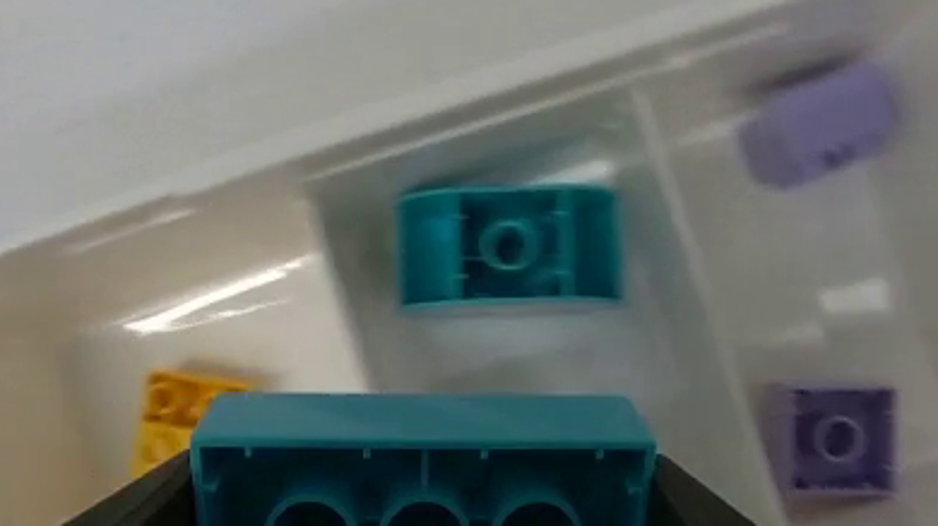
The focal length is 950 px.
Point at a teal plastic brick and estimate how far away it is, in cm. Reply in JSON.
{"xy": [361, 517], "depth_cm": 13.2}
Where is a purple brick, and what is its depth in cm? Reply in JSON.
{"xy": [833, 121], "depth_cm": 26.3}
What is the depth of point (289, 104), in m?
0.302
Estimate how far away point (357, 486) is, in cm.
13.3
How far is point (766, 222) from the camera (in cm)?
29.5
